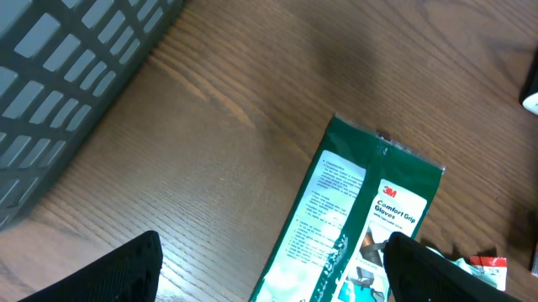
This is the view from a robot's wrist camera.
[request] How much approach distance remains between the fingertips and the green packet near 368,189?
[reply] around 0.172 m
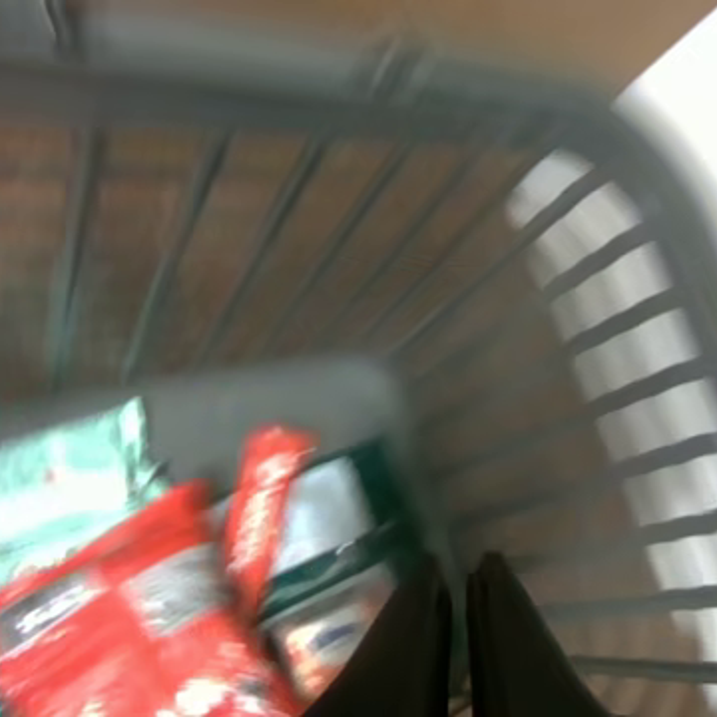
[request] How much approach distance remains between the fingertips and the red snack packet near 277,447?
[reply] around 0.250 m
